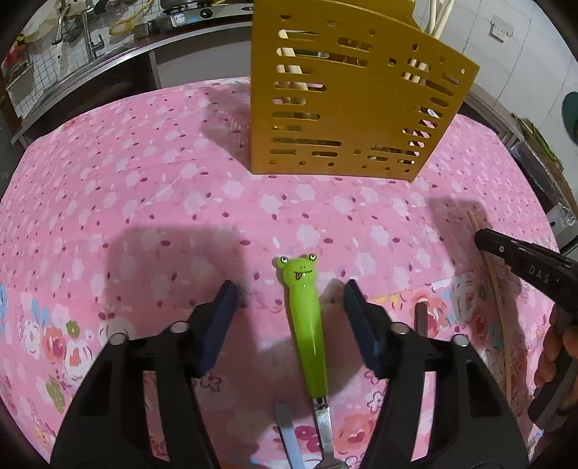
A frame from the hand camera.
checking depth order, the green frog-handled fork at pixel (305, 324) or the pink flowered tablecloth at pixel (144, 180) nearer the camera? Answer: the green frog-handled fork
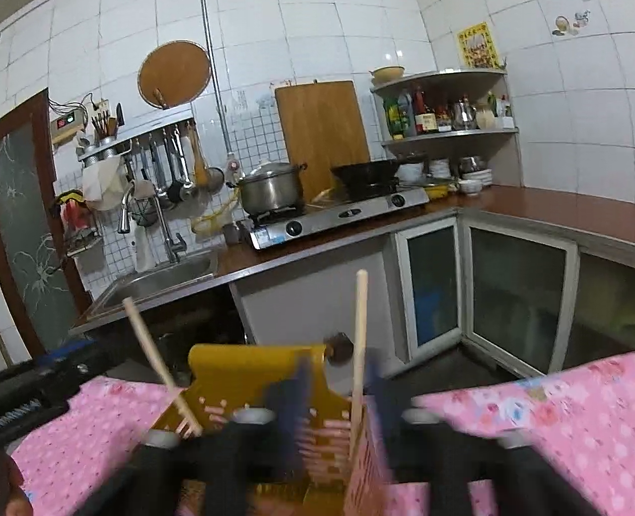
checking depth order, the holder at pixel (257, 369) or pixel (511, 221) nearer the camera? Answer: the holder at pixel (257, 369)
